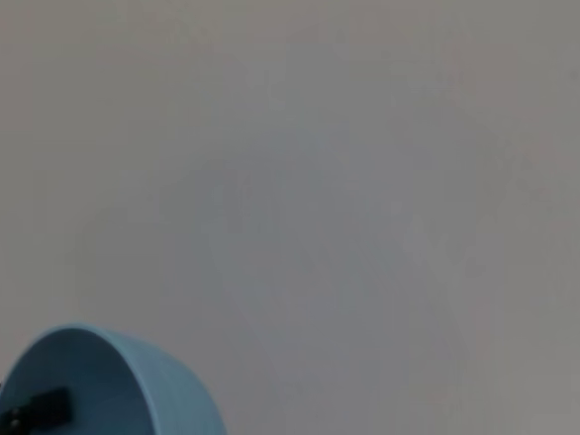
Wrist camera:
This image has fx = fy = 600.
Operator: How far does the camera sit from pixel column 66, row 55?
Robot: 449 mm or so.
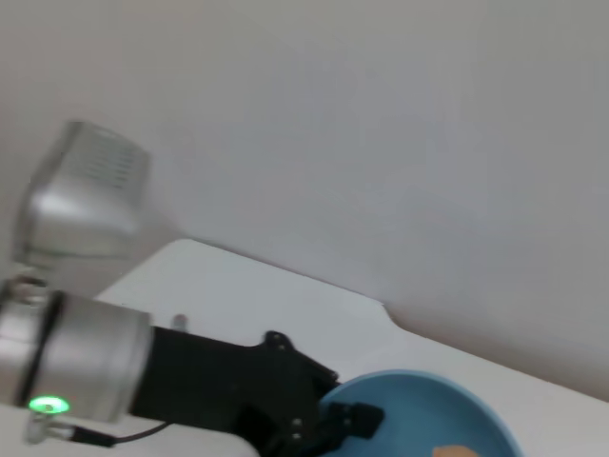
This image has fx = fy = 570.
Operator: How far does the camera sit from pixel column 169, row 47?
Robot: 558 mm or so.
